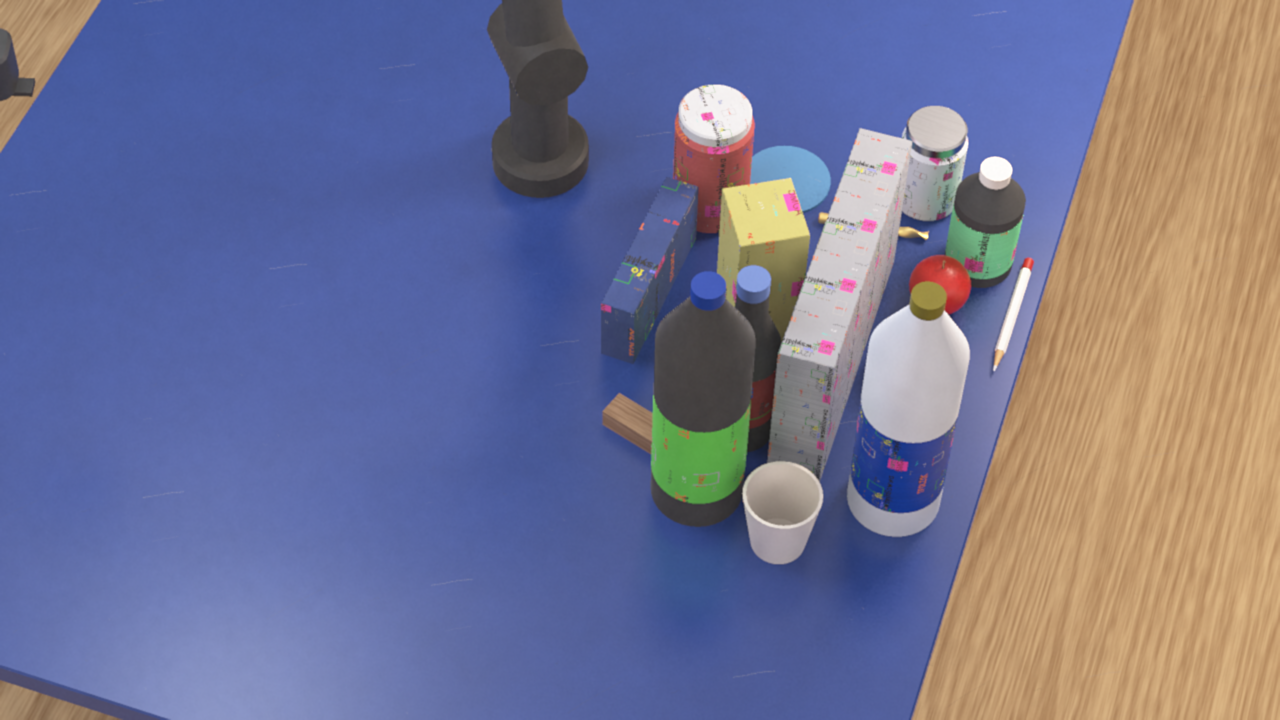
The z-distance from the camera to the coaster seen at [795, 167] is 257 cm.
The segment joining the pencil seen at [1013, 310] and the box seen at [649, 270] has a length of 37 cm.
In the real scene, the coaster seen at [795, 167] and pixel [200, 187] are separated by 62 cm, point to point.
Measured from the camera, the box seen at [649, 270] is 239 cm away.
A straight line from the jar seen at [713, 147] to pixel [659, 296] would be 16 cm long.
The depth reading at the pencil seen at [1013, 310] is 246 cm.
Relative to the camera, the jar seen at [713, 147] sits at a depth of 242 cm.
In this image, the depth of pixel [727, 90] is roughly 244 cm.
